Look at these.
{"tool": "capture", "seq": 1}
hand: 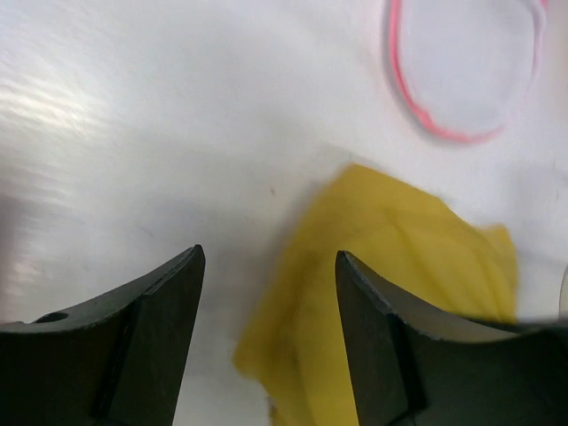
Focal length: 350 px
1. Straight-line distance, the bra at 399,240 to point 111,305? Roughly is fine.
21 cm.
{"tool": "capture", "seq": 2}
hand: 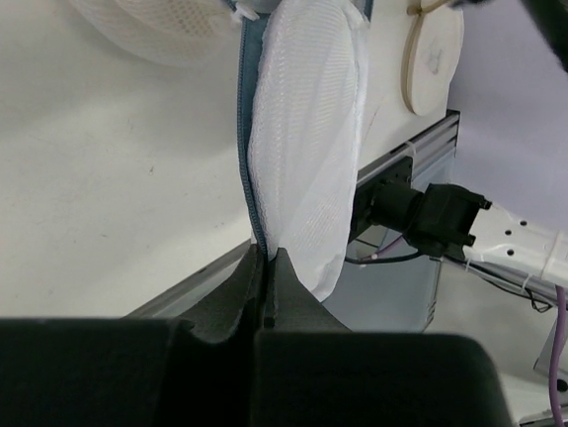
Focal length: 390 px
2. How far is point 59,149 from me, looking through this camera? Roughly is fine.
24 cm.
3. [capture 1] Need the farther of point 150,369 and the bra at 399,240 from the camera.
The bra at 399,240.
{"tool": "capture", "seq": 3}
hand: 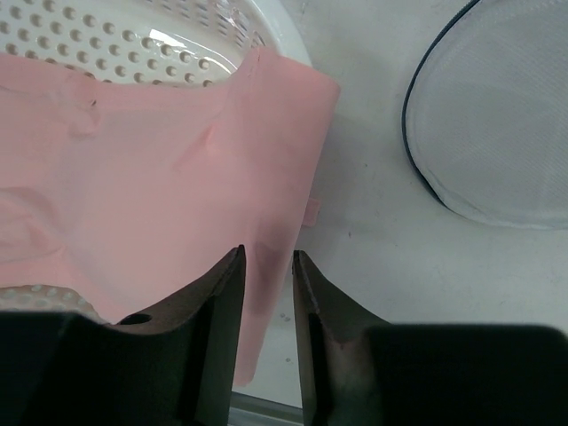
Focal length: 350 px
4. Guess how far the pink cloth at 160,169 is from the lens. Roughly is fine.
22 cm.
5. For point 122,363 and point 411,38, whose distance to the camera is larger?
Point 411,38.
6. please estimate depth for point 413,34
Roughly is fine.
21 cm.
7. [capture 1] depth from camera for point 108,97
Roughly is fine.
17 cm.
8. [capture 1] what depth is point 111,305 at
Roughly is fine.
8 cm.
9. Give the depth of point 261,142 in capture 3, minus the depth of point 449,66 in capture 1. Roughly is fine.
-11 cm.
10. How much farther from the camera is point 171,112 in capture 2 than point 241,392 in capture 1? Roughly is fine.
6 cm.
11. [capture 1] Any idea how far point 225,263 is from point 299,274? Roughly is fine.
5 cm.
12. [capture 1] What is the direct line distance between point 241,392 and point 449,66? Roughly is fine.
28 cm.
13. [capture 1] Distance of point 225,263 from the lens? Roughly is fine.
21 cm.
